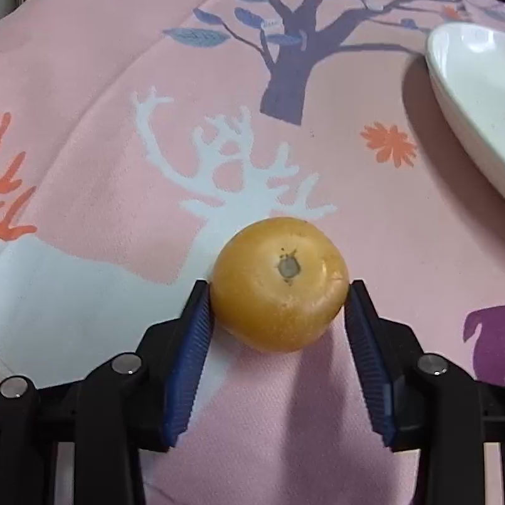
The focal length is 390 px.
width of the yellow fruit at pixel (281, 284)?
about 3.9 cm

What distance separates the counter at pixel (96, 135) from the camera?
about 16.4 cm

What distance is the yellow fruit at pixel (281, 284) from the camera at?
about 10.5 cm

